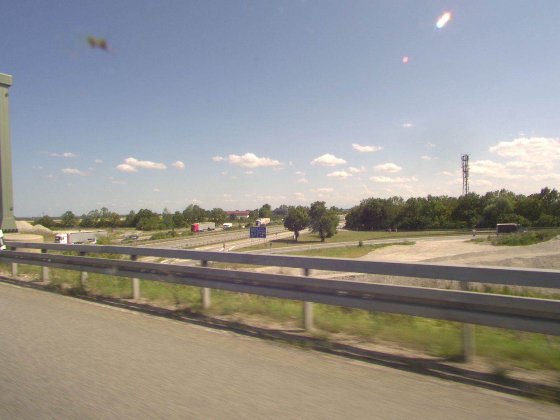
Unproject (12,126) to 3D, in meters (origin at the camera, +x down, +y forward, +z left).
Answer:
(-3.30, 14.80, 10.98)

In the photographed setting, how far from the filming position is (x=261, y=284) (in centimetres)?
3467

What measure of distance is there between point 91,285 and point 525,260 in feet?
109

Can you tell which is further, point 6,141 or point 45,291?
point 6,141

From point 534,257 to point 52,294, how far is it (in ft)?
114

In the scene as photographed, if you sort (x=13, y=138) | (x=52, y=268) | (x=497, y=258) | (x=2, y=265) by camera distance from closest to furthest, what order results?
(x=52, y=268)
(x=2, y=265)
(x=13, y=138)
(x=497, y=258)

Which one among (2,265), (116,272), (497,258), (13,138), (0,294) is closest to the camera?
(116,272)

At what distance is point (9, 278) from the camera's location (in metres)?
9.67

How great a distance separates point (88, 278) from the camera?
909cm

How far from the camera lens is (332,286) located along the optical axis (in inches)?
1410

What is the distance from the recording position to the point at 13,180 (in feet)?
50.4

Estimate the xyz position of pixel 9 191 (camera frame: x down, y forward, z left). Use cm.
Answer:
(-75, 1526, 1149)

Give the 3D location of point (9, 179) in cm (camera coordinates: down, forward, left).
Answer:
(-122, 1528, 1150)

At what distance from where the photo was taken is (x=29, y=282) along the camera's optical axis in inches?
353

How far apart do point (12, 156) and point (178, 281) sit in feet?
43.5

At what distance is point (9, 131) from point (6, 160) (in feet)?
4.31

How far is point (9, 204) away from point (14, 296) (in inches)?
382

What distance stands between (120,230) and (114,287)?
650 cm

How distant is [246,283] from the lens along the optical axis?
115ft

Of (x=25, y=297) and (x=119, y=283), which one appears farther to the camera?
(x=119, y=283)

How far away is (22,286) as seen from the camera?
8.48 metres

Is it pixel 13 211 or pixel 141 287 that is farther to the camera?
pixel 13 211

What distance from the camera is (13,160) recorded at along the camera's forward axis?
15.4m
